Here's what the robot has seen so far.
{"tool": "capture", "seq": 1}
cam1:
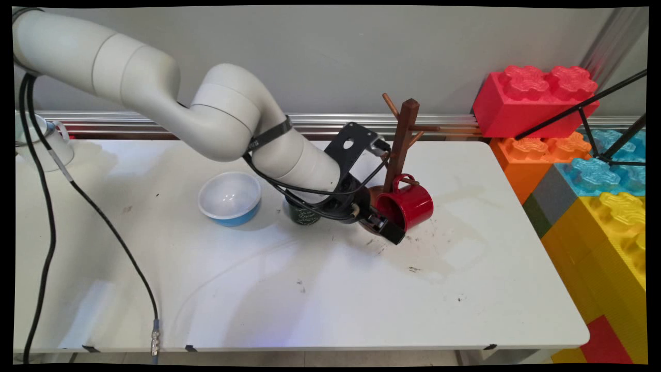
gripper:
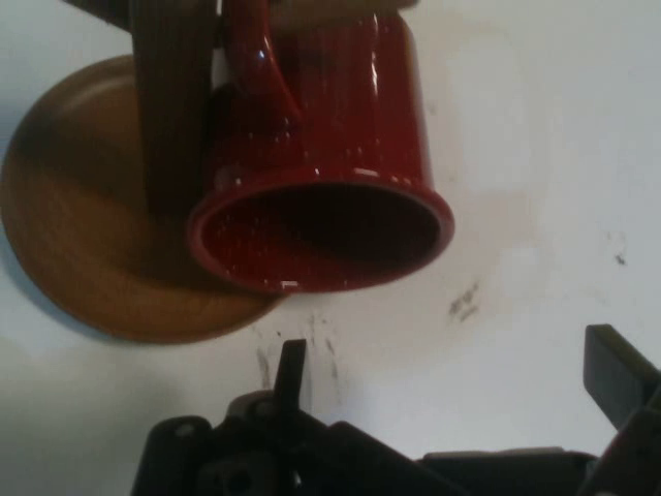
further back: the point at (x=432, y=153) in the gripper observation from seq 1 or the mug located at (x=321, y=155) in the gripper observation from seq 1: point at (x=432, y=153) in the gripper observation from seq 1
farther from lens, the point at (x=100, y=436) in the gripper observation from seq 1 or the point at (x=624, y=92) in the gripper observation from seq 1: point at (x=624, y=92) in the gripper observation from seq 1
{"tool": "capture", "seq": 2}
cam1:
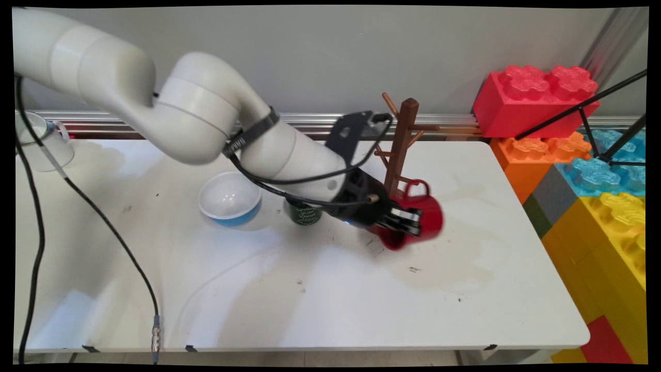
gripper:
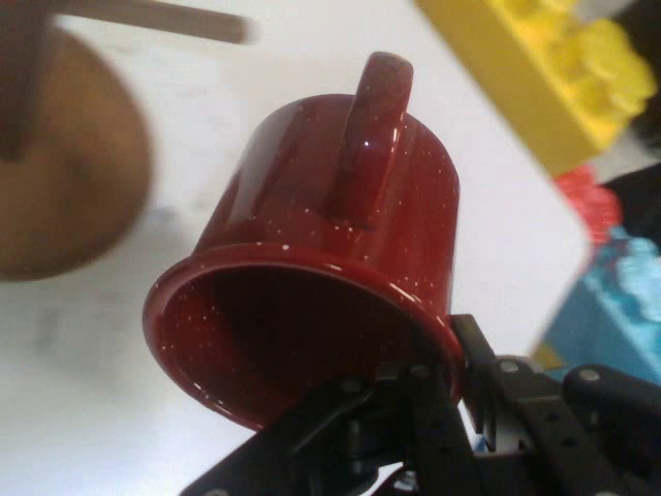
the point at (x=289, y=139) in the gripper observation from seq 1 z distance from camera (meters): 0.198
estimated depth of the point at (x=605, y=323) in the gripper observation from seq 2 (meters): 0.942
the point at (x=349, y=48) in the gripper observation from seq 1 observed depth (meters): 0.219
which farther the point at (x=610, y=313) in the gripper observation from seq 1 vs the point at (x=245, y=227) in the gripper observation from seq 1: point at (x=610, y=313) in the gripper observation from seq 1
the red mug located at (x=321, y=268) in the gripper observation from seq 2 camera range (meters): 0.141
